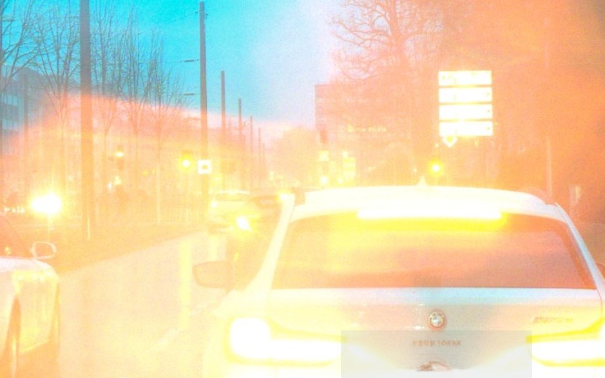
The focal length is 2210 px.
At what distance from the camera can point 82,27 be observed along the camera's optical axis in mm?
52266

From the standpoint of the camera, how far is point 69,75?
51.8 metres

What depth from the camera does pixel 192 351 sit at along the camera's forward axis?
8153 mm

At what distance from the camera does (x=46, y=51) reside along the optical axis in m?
42.1

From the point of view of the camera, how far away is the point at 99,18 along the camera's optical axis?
171ft

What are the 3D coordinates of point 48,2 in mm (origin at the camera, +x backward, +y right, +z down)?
(-42256, -4854, -3535)

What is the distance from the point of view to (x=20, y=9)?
42.1 m

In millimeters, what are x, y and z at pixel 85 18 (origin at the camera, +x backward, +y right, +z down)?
(-52184, -5125, -4006)

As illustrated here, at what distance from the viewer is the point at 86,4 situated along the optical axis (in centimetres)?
5209

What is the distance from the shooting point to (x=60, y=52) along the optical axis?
42150 mm

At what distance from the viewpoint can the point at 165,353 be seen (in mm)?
8267
